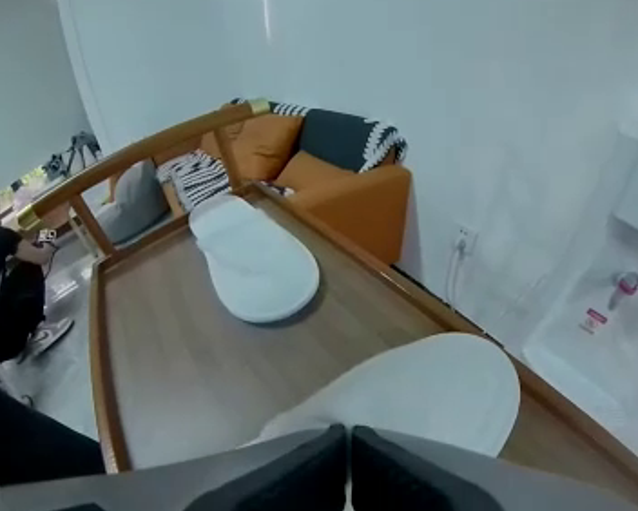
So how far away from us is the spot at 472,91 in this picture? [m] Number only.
0.589
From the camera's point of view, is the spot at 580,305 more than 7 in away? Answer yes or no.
Yes
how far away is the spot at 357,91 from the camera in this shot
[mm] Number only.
929
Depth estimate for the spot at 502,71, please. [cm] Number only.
50.0
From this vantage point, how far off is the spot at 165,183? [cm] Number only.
150.4
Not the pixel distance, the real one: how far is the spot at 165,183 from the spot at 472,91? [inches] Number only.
61.2
